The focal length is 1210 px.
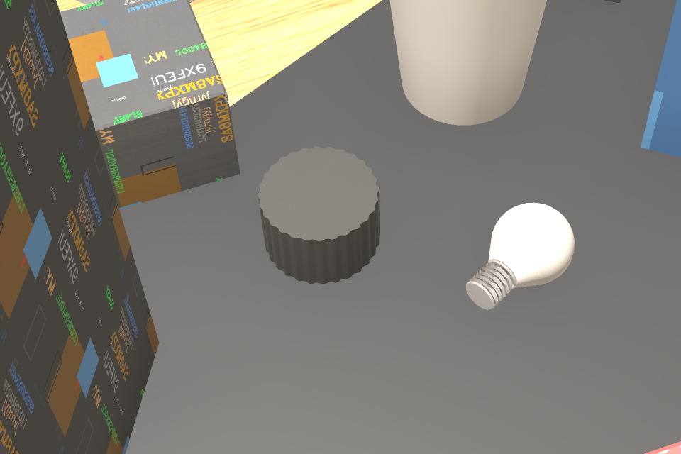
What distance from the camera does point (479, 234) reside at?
41.8 cm

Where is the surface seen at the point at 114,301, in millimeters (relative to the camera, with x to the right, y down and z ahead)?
(-64, 21, 344)

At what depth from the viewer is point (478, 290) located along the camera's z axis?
384mm

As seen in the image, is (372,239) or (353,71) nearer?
(372,239)

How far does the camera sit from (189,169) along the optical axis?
0.426 m

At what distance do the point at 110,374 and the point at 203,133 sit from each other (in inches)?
4.02

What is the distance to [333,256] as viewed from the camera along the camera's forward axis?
0.396 meters

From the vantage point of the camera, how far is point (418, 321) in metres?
0.397

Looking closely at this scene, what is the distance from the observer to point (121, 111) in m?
0.399

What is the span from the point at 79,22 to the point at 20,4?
0.172 metres

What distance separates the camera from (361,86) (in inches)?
18.20

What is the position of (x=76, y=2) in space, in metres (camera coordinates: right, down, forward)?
(-0.110, -0.093, 0.501)

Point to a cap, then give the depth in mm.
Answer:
[320, 214], 394 mm

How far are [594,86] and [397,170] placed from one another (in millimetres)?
86

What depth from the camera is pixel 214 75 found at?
0.408 m

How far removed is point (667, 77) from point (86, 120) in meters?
0.204

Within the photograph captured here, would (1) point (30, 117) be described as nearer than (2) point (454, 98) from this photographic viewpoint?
Yes

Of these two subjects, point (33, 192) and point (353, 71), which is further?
point (353, 71)
